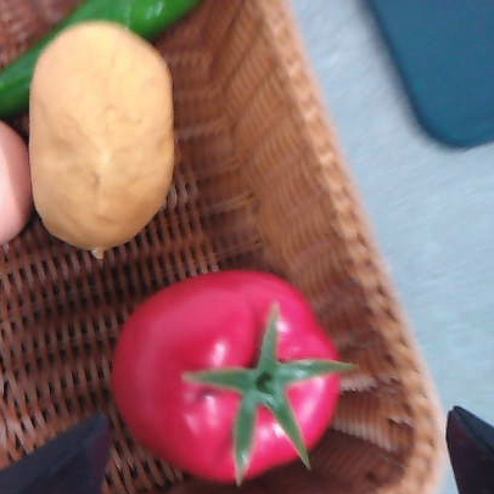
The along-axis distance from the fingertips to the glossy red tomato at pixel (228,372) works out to 5.6 centimetres.
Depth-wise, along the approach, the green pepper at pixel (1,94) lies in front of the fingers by 16.1 centimetres.
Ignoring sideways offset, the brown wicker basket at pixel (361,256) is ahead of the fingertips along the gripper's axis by 10.4 centimetres.
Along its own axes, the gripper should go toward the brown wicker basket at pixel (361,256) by 3.1 centimetres to the right and 0.8 centimetres up.
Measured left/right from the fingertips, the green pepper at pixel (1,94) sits 12.7 centimetres to the left.
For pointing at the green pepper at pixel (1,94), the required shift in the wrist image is up.
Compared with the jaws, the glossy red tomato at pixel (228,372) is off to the left.
